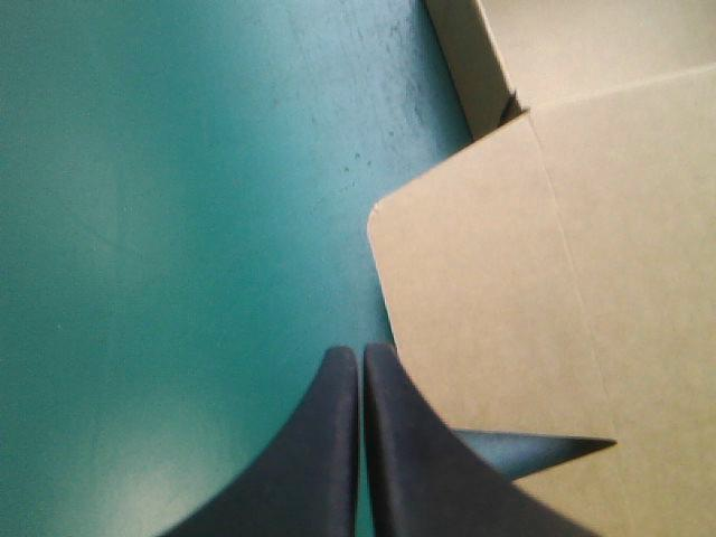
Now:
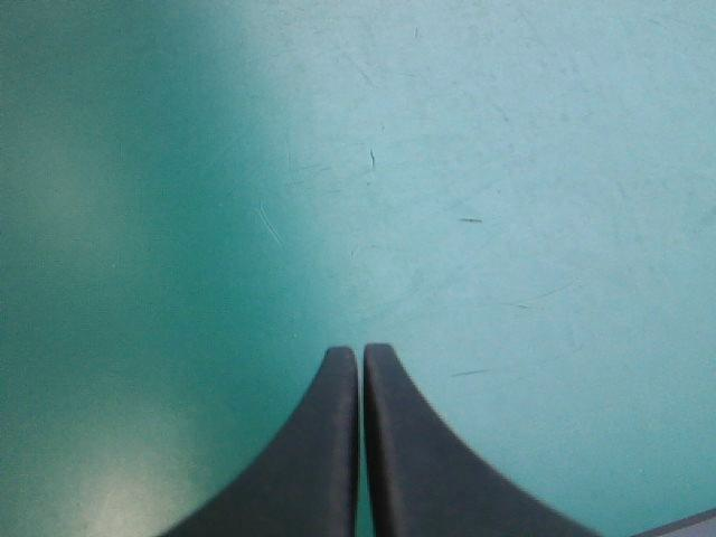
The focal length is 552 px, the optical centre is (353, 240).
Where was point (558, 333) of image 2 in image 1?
hidden
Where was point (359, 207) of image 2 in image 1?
hidden
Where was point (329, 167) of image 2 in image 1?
hidden
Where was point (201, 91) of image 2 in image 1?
[280, 303]
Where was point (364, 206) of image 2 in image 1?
hidden
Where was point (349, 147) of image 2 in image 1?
hidden
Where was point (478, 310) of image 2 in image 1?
hidden
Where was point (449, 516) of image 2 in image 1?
on the gripper
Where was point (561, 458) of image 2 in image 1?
out of view
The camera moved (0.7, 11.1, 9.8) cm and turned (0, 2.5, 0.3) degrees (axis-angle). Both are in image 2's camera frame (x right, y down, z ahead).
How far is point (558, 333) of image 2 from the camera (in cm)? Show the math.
In image 1: hidden, so can't triangulate
Depth ≈ 21.8 cm
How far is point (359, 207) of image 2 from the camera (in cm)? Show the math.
In image 1: hidden, so can't triangulate
Depth ≈ 23.8 cm
